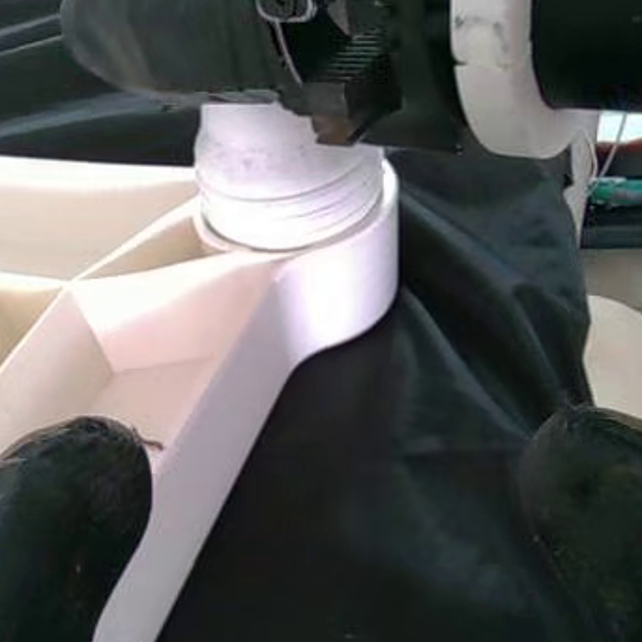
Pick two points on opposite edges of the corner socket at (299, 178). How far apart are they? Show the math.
True size: about 4.9 cm
Opposite edges: (195, 178), (382, 178)
Apparent size = 382 - 195 = 187 px
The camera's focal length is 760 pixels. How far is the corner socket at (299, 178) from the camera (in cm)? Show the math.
Distance = focal length * true size / apparent size = 760 * 4.9 / 187 = 19.9 cm
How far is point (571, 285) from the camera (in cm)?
21.5
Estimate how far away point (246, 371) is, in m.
0.191
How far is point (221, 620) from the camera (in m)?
0.172
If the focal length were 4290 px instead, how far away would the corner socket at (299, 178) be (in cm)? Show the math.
Distance = focal length * true size / apparent size = 4290 * 4.9 / 187 = 112.4 cm
